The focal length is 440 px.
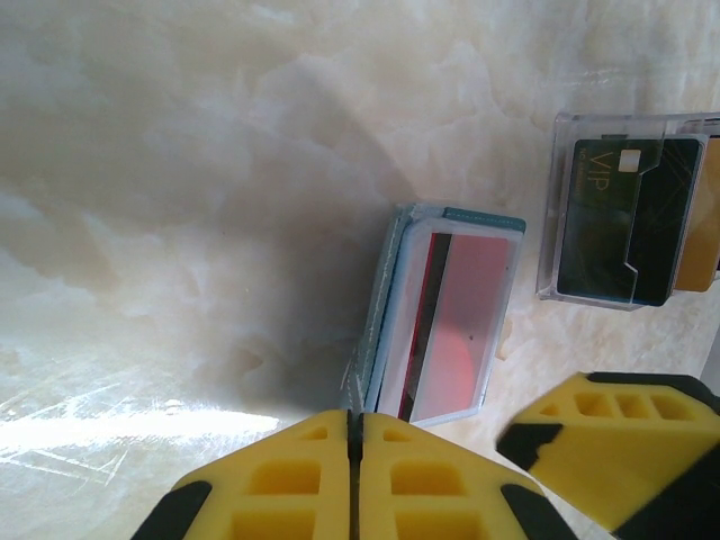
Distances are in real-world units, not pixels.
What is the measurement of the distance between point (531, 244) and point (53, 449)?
0.762 ft

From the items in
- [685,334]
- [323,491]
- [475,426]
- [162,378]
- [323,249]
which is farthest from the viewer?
[685,334]

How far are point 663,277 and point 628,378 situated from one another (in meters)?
0.114

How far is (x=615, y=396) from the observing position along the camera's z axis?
5.67 inches

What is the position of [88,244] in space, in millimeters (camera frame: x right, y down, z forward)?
(-68, -7, 113)

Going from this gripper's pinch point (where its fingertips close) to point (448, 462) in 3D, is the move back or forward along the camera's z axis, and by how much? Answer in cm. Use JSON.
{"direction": "back", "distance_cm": 2.5}

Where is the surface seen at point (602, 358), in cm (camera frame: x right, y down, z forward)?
(20.8, 7.0, 36.5)

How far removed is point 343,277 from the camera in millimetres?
169

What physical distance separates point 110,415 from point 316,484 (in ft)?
0.280

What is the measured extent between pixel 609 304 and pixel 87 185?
25.9cm

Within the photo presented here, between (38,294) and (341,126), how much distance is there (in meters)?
0.102

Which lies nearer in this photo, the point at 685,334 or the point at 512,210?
the point at 512,210

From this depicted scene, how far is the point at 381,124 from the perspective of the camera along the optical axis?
0.162 meters

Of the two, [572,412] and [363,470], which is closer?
[363,470]

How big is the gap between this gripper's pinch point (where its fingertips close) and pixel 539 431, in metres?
0.074

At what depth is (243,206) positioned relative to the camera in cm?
13.7

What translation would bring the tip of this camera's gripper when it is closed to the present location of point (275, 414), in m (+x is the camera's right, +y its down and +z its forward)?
(-0.030, 0.018, 0.071)

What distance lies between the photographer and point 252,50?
4.98 inches

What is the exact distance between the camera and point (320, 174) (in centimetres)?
15.1

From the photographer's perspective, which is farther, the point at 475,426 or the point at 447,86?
the point at 475,426

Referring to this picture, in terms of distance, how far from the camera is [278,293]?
15.2cm

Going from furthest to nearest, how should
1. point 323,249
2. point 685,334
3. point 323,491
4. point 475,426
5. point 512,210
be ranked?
point 685,334 > point 475,426 > point 512,210 > point 323,249 > point 323,491

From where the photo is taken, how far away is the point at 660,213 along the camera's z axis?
0.738ft

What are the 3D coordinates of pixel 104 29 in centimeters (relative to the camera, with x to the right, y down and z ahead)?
(-5.9, -5.8, 10.4)

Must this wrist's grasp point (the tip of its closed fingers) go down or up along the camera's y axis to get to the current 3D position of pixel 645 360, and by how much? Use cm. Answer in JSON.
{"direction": "down", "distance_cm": 5.4}

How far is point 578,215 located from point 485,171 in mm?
76

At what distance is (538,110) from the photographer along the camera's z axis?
22.1 cm
